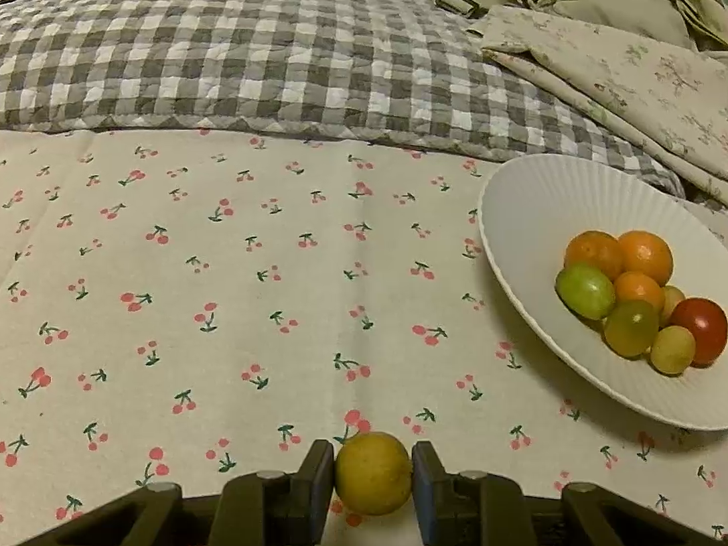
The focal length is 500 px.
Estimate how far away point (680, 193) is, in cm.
37.1
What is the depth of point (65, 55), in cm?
28.9
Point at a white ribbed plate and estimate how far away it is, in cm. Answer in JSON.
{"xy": [541, 220], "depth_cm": 29.0}
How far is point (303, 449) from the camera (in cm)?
20.2
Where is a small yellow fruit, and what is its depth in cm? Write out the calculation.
Pixel: (374, 473)
Edge pixels: (374, 431), (374, 516)
Apparent size = 516 - 431 = 85 px
True size: about 2.5 cm
Distance from the camera = focal length * true size / apparent size = 500 * 2.5 / 85 = 14.7 cm
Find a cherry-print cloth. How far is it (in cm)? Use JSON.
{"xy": [179, 301], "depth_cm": 23.6}
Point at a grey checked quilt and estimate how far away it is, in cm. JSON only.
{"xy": [220, 53], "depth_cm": 31.3}
